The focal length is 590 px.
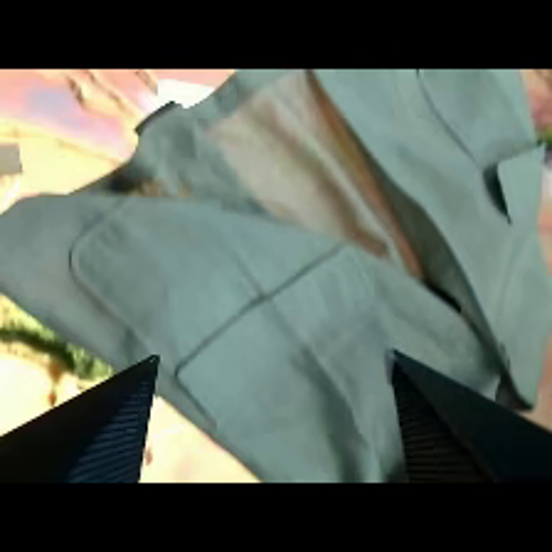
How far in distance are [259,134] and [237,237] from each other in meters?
0.07

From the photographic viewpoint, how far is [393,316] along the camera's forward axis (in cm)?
43.4

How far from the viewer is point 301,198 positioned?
1.357 feet

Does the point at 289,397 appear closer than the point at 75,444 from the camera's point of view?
No

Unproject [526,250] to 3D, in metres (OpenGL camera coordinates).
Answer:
(0.211, 0.028, -0.465)

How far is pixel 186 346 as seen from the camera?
15.04 inches

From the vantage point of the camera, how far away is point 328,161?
41.8 centimetres

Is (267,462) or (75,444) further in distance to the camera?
(267,462)

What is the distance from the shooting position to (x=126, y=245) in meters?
0.37

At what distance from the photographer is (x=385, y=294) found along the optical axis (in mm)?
430

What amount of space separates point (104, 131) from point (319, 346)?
0.20m

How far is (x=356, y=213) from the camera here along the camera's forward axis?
42.0 centimetres

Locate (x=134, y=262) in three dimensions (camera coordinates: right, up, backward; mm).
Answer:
(-78, 15, -374)

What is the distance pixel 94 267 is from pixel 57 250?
0.02m

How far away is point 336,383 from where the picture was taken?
1.366 ft

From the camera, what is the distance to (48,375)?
368 millimetres

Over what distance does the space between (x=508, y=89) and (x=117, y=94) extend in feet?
0.99

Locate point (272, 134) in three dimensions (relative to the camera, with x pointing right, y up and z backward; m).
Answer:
(0.010, 0.104, -0.407)

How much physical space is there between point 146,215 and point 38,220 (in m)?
0.07

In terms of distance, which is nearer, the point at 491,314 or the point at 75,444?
the point at 75,444

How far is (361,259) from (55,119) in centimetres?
22.5
